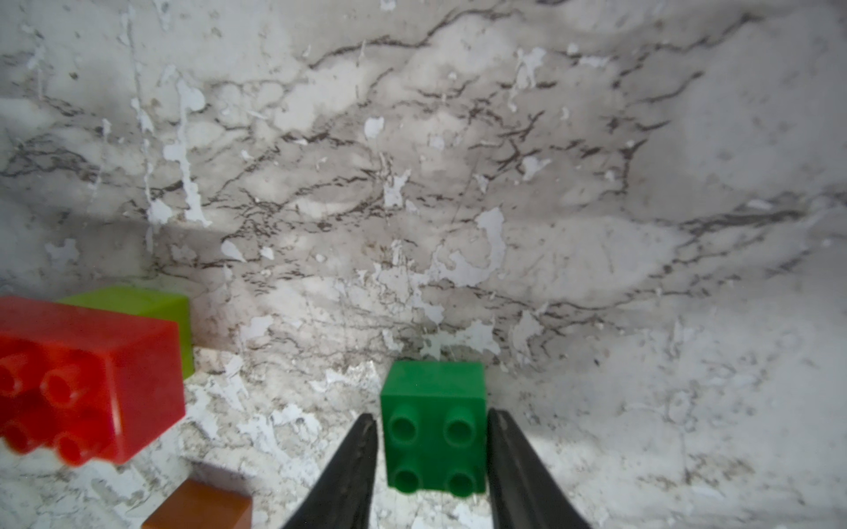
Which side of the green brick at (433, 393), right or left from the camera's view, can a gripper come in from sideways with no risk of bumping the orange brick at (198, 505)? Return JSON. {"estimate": "right"}
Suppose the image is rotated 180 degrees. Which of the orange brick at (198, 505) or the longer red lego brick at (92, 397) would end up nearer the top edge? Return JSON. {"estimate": "the orange brick"}
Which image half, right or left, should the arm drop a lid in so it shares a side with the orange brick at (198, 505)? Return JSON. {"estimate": "left"}
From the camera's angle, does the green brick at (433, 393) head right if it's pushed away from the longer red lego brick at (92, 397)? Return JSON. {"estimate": "yes"}
